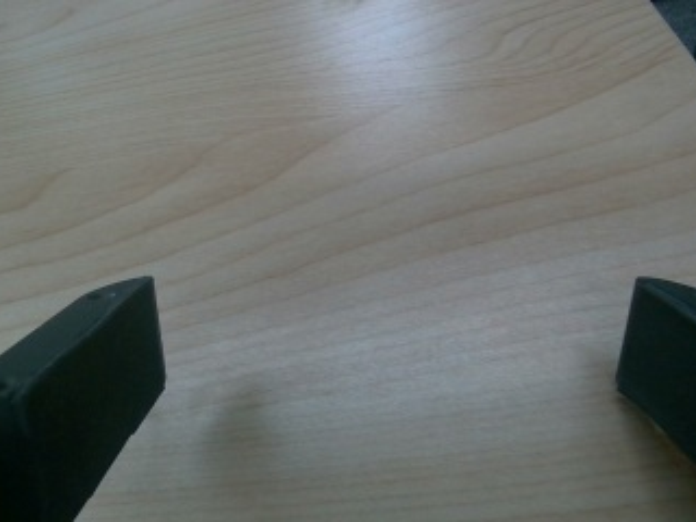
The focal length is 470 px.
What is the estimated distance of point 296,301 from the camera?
11.9 cm

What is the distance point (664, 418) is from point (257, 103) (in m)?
0.139

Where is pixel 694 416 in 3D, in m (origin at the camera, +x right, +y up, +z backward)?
(0.051, -0.023, -0.069)

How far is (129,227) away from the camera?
0.456 feet

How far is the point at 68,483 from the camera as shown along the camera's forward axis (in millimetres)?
63

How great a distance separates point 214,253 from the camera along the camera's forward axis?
130 mm

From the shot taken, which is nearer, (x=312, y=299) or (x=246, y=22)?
(x=312, y=299)

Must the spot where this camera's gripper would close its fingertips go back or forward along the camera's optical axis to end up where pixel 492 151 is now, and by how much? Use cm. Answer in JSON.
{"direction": "forward", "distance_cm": 2.1}

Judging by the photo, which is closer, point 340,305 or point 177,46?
point 340,305

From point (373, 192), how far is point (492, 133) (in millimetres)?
39

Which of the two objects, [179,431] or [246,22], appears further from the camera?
[246,22]

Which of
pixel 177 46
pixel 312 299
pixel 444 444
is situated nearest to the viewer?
pixel 444 444

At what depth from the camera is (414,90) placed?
150 mm

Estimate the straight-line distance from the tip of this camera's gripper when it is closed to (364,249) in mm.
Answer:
16

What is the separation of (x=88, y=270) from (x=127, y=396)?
0.071 meters

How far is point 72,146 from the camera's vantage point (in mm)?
160

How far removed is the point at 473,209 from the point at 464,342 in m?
0.037

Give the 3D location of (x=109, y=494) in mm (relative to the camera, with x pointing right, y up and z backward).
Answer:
(-52, -51, -103)

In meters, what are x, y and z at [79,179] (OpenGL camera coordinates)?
(-0.087, 0.026, -0.152)

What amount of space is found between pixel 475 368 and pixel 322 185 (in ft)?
0.215

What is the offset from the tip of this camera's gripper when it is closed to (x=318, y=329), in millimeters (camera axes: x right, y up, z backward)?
(-16, -10, -2)

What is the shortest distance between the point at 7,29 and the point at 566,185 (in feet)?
0.771

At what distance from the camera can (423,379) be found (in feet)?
0.346

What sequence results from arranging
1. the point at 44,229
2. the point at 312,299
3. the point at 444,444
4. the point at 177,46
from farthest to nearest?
the point at 177,46, the point at 44,229, the point at 312,299, the point at 444,444

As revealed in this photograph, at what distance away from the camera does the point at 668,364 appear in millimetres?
73

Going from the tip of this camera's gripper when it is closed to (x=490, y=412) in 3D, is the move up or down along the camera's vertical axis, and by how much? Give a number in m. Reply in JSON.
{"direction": "down", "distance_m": 0.026}

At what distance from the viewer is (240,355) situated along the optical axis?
0.375 feet
